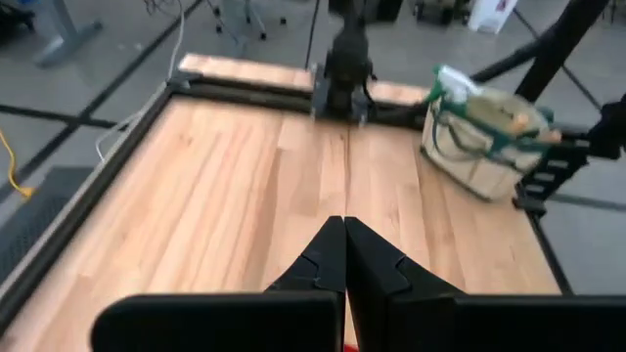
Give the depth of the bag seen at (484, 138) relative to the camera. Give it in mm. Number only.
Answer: 505
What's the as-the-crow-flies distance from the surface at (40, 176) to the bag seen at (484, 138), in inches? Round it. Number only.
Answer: 75
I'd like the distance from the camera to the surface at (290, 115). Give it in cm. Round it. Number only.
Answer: 69
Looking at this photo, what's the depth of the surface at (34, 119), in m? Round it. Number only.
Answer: 1.78
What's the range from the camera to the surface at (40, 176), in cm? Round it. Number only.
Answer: 153
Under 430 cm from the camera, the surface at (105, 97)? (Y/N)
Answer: Y
